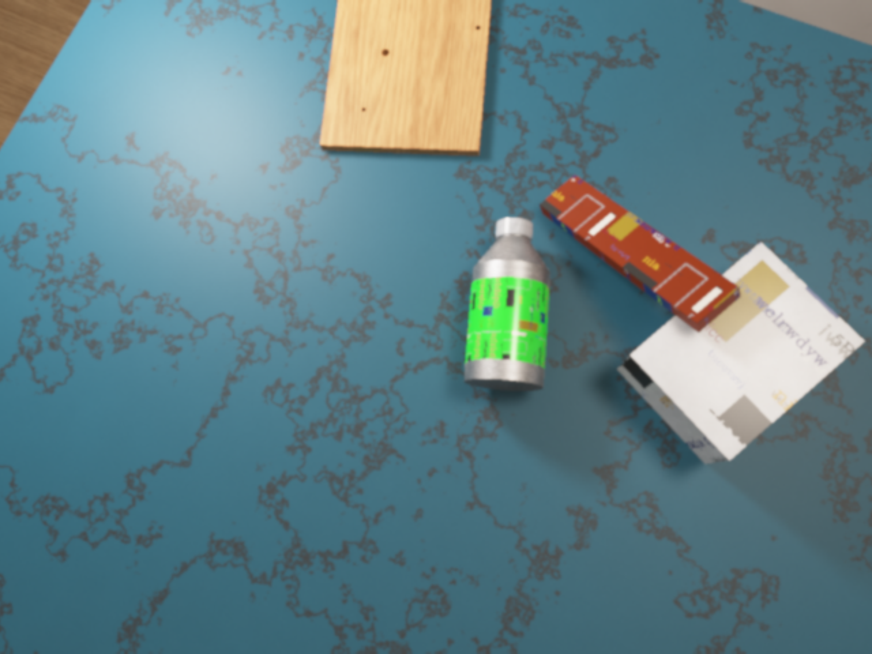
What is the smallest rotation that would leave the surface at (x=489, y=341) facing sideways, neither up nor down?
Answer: 66°
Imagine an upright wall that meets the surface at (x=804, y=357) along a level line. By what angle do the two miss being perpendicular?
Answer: 0°
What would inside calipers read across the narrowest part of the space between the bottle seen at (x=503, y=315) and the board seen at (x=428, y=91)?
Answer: 0.08 m
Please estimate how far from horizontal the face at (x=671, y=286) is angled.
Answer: 25°
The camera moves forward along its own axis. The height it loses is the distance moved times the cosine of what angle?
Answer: 13°
